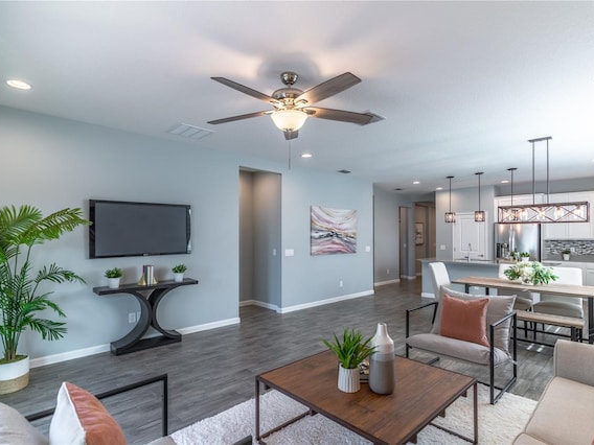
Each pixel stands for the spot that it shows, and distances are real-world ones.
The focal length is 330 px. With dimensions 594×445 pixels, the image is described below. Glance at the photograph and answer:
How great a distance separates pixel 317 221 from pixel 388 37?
466 centimetres

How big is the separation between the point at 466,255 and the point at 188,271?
685 centimetres

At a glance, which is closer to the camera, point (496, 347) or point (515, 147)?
point (496, 347)

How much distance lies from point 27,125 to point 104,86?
4.48ft

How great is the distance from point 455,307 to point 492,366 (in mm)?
593

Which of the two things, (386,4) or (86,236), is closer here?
(386,4)

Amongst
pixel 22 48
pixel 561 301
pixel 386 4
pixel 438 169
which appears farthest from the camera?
pixel 438 169

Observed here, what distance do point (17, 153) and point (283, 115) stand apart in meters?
3.02

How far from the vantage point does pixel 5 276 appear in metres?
3.27

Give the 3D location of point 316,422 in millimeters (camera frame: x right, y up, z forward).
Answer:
(146, -1494, 2453)

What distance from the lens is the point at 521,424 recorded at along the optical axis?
7.85 ft

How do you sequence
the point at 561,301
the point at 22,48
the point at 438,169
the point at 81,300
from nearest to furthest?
1. the point at 22,48
2. the point at 81,300
3. the point at 561,301
4. the point at 438,169

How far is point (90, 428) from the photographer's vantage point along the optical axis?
3.51 ft

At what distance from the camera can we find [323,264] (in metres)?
6.76

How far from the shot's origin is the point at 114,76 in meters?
2.70

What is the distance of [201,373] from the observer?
3392 mm

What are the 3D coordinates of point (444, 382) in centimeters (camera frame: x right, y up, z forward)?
(96, -104, 213)

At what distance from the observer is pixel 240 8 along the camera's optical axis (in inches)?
73.3

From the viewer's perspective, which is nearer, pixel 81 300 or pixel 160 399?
pixel 160 399

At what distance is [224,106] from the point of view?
3.29 meters

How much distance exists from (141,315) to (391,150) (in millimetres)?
4147

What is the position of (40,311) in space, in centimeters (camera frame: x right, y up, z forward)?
(-275, -96, 358)

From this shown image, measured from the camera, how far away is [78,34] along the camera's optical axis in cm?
213
